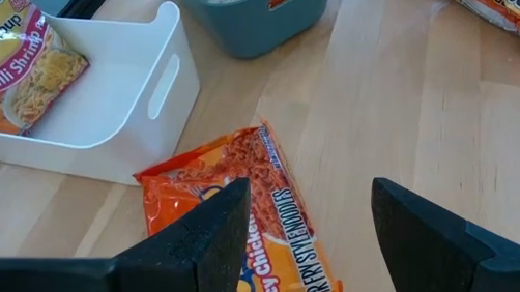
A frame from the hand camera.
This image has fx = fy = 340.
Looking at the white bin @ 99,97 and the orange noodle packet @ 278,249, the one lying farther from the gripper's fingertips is the white bin.
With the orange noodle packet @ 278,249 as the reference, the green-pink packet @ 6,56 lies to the left in the picture.
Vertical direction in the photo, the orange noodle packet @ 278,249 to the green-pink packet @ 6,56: up.
